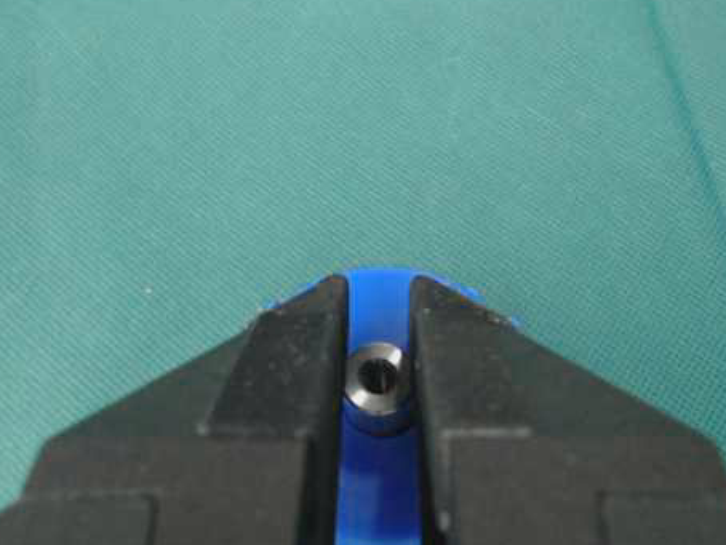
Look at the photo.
camera range to pixel <203, 272>: 22.9 cm
more distant of pixel <299, 320> / pixel <522, 226>: pixel <522, 226>
pixel <26, 497> z-depth: 8.4 cm
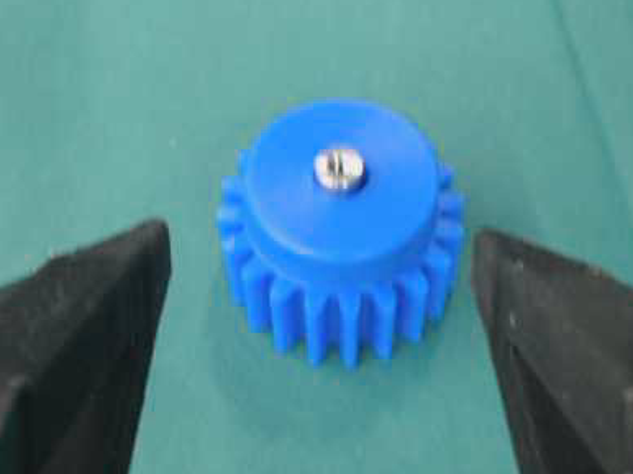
camera range to pixel <622, 84>: 33.2 cm
more distant of pixel <569, 368> / pixel <427, 330>: pixel <427, 330>
pixel <587, 17> z-depth: 34.8 cm
